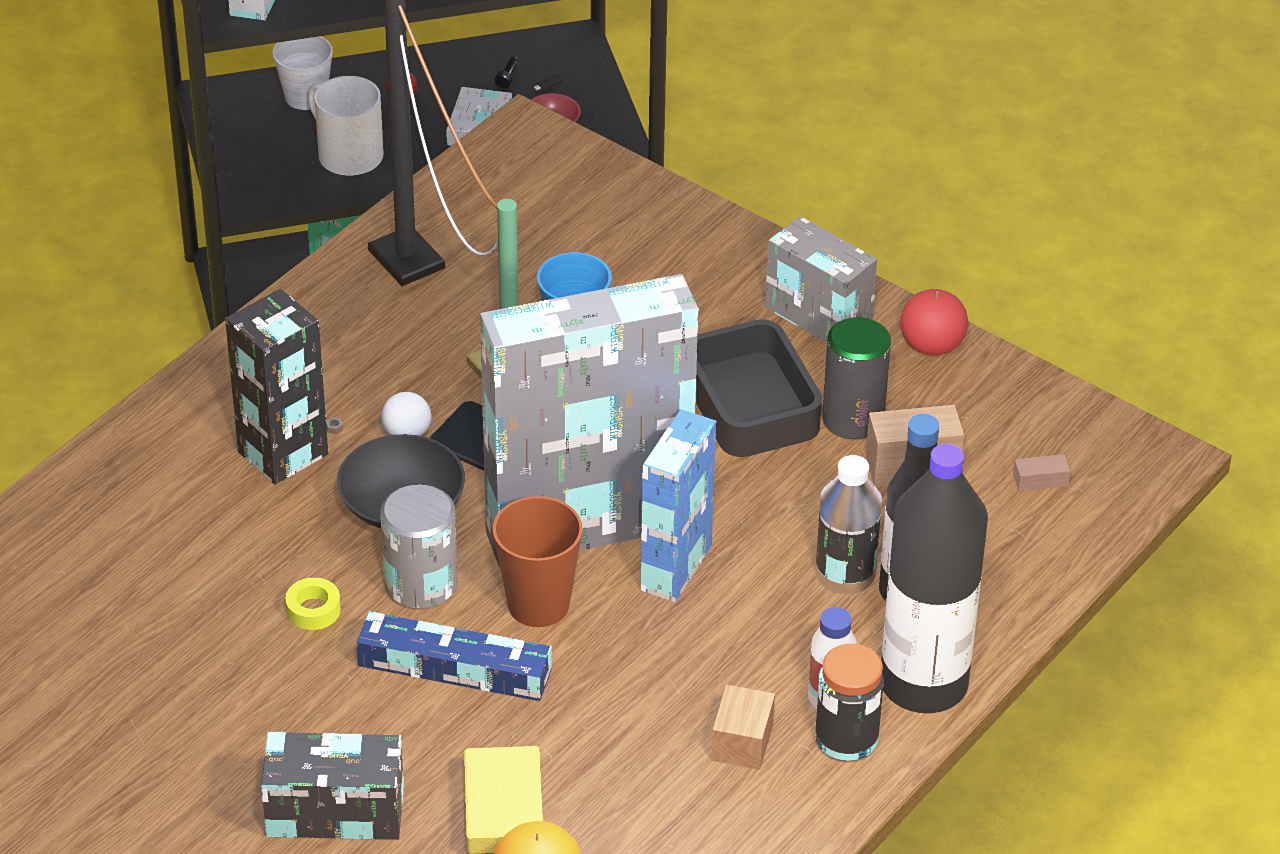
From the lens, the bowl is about 3.6m away.
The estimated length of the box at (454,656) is 0.2m.
